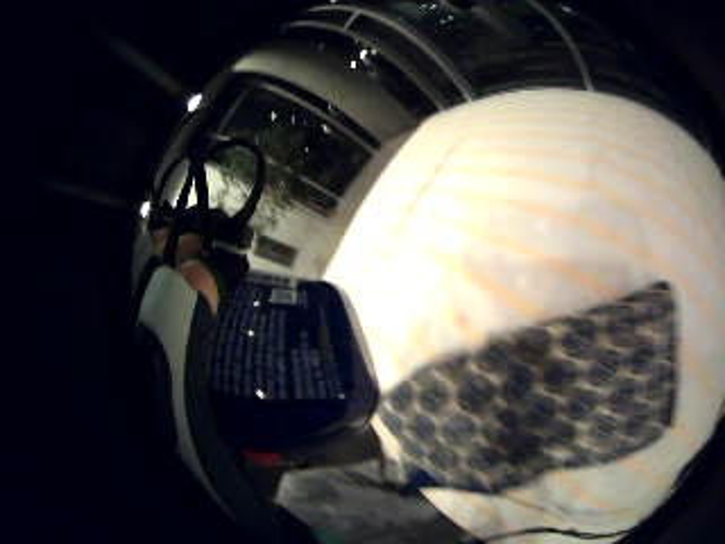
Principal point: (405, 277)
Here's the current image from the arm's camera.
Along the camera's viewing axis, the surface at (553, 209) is 16.6 cm out.
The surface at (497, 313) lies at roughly 17.9 cm from the camera.
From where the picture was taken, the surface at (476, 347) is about 17.6 cm away.
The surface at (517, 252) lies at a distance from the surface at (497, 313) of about 8.2 cm.
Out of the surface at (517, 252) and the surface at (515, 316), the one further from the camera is the surface at (517, 252).
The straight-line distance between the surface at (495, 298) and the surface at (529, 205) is 14.5 cm.
